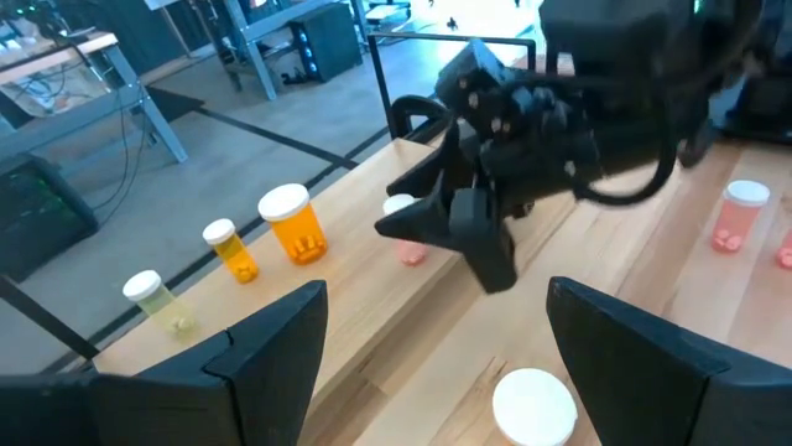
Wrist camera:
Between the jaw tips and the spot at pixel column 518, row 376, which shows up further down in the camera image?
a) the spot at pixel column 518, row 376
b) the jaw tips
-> a)
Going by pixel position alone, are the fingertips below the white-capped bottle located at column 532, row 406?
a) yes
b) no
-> b)
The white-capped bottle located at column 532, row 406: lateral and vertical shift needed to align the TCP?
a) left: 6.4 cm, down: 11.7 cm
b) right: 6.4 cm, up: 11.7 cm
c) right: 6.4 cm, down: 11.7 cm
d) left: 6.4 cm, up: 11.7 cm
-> c)
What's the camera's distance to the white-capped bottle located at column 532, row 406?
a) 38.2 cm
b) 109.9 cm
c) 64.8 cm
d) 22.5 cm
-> d)
